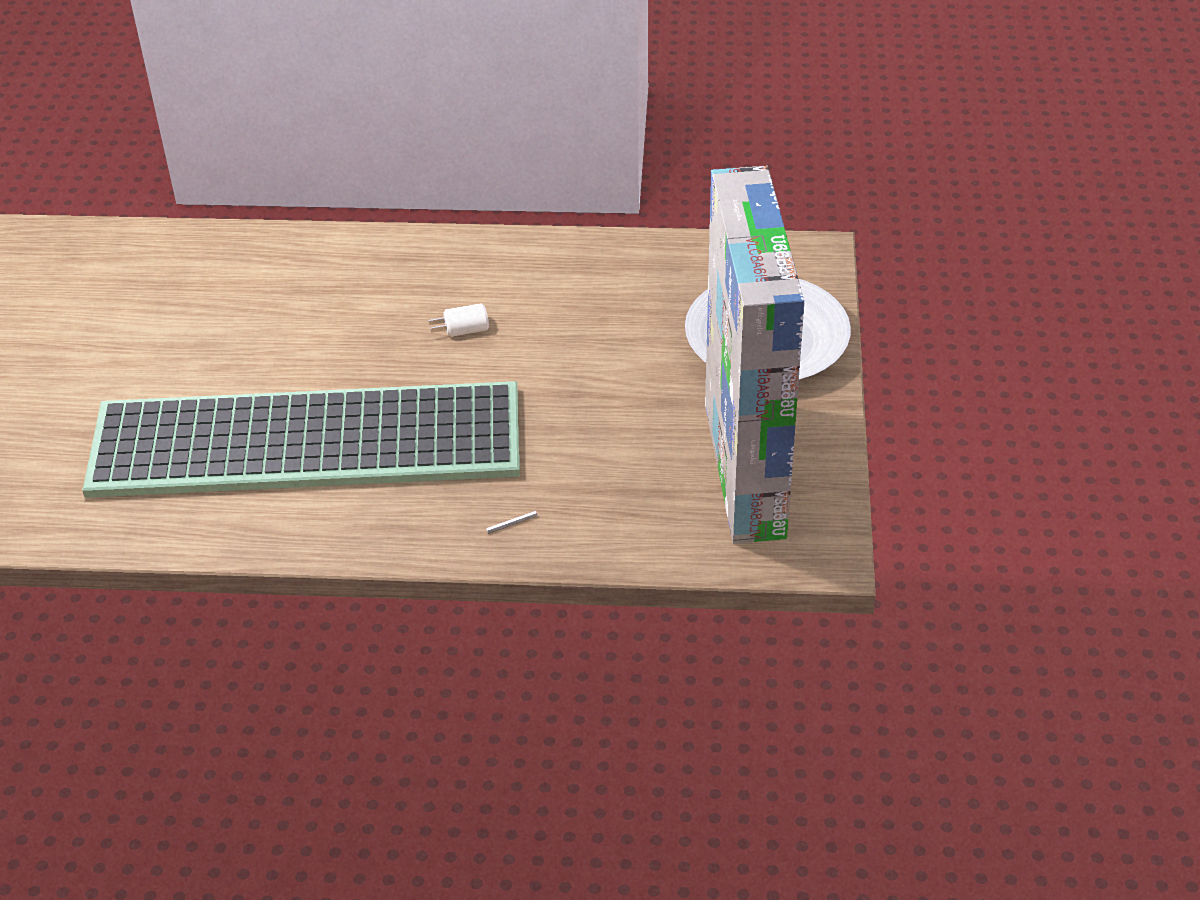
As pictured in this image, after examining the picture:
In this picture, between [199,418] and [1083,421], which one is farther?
[1083,421]

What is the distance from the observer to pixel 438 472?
1.85 meters

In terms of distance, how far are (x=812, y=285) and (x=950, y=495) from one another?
95.9 centimetres

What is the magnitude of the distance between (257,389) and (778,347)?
2.041ft

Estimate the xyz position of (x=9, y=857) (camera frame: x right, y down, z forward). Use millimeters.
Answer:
(-784, 541, 2469)

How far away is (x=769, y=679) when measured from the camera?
2653 mm

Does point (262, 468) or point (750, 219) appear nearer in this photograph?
point (750, 219)

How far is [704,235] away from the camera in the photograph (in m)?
2.13

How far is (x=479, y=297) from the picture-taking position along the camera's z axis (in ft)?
6.77

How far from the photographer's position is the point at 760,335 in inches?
63.28

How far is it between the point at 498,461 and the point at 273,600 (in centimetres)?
102.0

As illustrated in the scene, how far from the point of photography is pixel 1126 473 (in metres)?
2.93

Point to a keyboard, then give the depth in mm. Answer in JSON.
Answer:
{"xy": [304, 439], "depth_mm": 1889}

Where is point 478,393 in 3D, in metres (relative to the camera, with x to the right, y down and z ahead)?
(-0.126, -0.059, 1.928)

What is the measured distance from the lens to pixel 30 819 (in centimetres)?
251.1

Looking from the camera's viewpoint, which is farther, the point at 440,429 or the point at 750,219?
the point at 440,429

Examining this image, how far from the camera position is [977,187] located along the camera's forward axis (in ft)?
11.36

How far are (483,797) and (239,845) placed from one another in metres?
0.33
